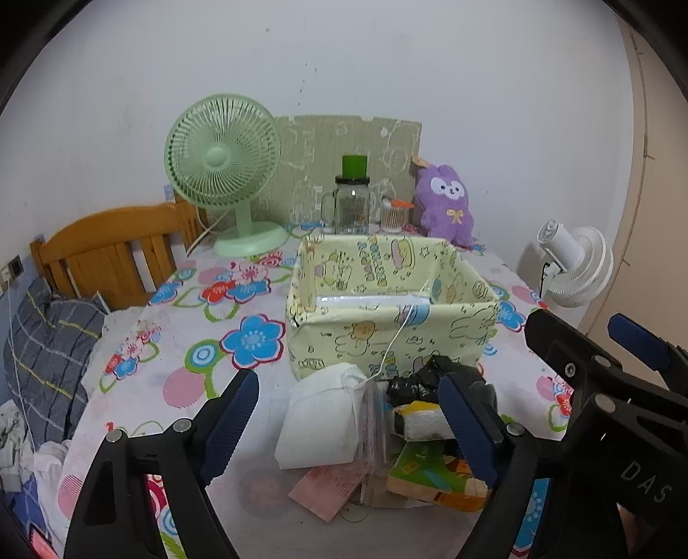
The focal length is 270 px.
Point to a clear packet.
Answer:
(372,424)

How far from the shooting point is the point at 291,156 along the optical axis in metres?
0.563

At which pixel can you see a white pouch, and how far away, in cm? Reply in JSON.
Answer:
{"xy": [320, 419], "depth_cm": 18.3}

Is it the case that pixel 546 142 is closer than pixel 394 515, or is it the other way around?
pixel 394 515

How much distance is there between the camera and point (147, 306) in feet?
1.165

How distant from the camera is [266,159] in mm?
388

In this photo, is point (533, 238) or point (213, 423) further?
point (533, 238)

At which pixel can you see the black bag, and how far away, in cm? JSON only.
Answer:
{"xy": [415, 381], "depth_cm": 21.7}

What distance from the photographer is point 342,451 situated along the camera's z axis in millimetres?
162

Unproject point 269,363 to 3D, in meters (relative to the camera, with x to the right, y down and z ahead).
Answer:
(-0.086, 0.070, 0.281)

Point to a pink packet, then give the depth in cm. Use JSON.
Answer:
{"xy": [331, 488], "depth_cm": 16.6}

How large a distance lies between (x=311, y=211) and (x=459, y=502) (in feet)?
2.163

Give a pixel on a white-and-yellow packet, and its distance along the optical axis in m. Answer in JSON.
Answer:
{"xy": [419, 424], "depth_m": 0.155}

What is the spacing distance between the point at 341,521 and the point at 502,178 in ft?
2.787

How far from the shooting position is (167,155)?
33.3 cm

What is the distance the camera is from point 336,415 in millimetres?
183

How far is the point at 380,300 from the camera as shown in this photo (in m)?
0.362

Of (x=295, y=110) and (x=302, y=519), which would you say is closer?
(x=302, y=519)

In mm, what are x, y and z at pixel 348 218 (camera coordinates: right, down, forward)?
(3, -168, 521)

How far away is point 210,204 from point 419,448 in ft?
1.580

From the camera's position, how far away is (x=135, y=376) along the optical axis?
0.241m

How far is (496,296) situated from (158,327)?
17.05 inches
